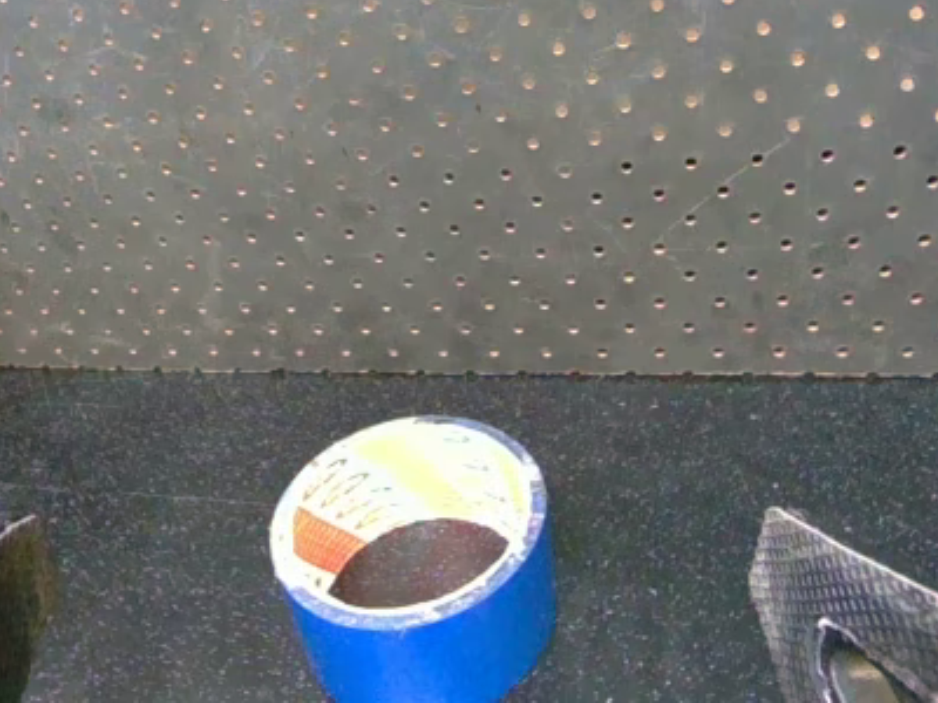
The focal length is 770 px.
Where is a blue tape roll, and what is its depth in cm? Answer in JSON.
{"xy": [449, 647], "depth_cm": 22.1}
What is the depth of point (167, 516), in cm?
33.8
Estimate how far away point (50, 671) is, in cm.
27.8
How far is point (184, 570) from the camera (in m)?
0.310
